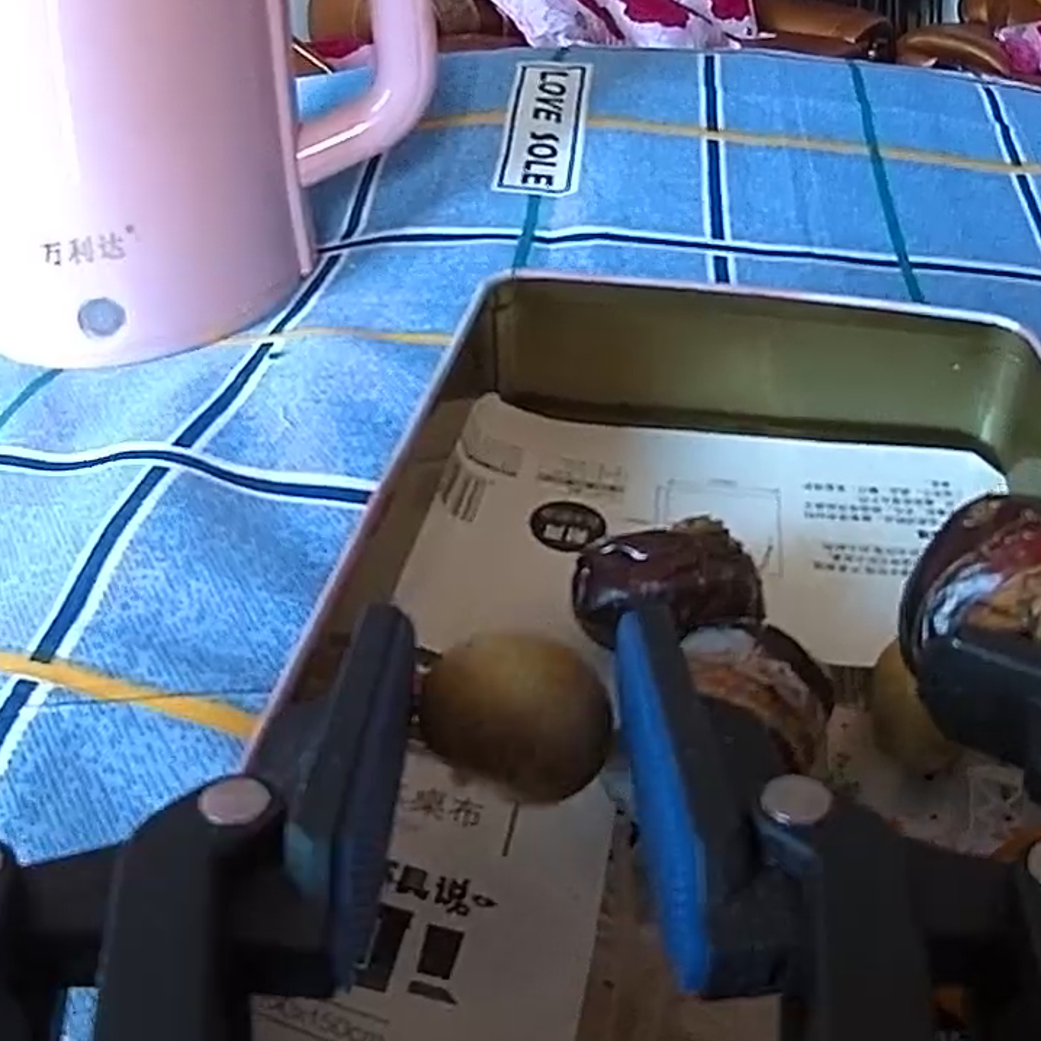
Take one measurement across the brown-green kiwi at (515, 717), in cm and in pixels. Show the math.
True size: about 2.1 cm
Edges: (483, 780), (556, 639)
Size in the image = sqrt((556 - 483)^2 + (780 - 639)^2) = 159 px
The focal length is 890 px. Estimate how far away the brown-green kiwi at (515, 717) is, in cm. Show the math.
Distance from the camera = focal length * true size / size in the image = 890 * 2.1 / 159 = 11.8 cm
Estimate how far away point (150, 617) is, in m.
0.181
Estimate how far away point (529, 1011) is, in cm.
11.6
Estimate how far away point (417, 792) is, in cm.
15.0
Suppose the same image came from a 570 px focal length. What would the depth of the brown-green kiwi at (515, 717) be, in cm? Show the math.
Distance from the camera = focal length * true size / size in the image = 570 * 2.1 / 159 = 7.5 cm
